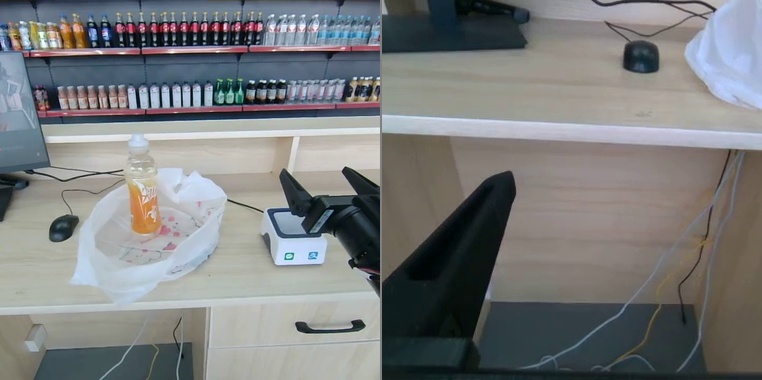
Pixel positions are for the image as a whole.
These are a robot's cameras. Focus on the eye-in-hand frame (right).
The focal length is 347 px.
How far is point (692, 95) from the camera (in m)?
0.413
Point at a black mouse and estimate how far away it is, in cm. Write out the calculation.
Position in the image: (641, 56)
Edges: (623, 56), (659, 56)
Size in pixels = 659 − 623 = 36 px
Physical size ≈ 5.0 cm
Depth = focal length × physical size / size in pixels = 347 × 5.0 / 36 = 48.2 cm
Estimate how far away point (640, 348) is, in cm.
115.1
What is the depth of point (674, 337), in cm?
118.0
